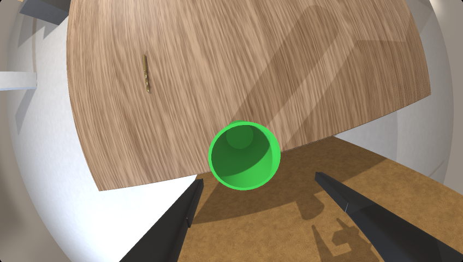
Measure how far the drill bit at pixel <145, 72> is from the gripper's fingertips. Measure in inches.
10.0 in

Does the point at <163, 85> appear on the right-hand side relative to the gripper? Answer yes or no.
no

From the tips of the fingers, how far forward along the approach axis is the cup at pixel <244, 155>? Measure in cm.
13.5 cm

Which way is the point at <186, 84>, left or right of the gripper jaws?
left

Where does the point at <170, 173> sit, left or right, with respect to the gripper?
left

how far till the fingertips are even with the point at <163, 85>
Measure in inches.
6.6 in

